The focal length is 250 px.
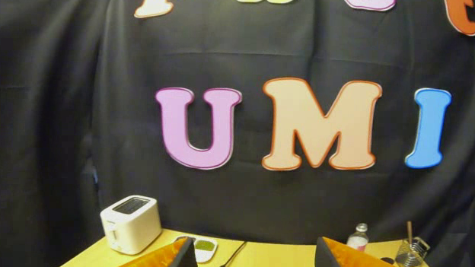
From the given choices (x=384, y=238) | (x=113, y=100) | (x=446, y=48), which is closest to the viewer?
(x=446, y=48)

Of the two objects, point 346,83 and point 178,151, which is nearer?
point 346,83

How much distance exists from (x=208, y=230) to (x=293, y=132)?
510 mm

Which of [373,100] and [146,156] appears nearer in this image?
[373,100]

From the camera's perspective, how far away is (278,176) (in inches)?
28.87

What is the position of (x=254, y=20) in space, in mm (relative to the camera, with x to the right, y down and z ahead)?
(48, -409, 696)

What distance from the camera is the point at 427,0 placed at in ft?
1.676

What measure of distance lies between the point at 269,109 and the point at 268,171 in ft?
0.718

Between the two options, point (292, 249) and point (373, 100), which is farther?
point (292, 249)

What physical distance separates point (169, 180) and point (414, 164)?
829 mm

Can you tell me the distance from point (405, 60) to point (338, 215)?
0.603 m

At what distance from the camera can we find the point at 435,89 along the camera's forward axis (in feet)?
1.818

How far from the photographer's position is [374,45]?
0.605 m

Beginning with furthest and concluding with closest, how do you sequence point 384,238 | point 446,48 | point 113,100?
point 113,100 → point 384,238 → point 446,48

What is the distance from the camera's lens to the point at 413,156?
1.977ft

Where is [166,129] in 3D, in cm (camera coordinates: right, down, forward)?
(-24.8, -1.5, 82.0)

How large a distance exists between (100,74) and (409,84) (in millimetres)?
1129

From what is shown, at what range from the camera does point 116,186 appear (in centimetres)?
90.1

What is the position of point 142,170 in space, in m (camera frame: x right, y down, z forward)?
(-0.366, 0.160, 0.869)

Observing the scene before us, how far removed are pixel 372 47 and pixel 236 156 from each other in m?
0.573

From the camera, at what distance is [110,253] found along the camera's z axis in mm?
643

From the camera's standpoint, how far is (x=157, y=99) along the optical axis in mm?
817

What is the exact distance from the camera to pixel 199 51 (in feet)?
2.476
